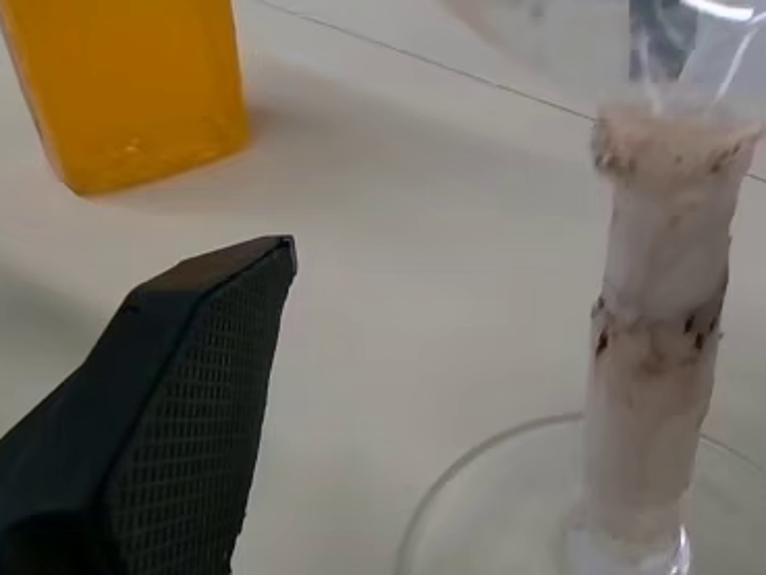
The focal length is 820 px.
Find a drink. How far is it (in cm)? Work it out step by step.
Pixel: (160, 94)
Edge pixels: (21, 76), (235, 45)
Size in pixels = √((235 − 21)² + (76 − 45)²) = 216 px
Physical size ≈ 5.7 cm
Depth = focal length × physical size ÷ size in pixels = 820 × 5.7 ÷ 216 = 21.6 cm
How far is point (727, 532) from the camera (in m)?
0.12
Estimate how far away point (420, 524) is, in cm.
13.1
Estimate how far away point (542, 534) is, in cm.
12.9
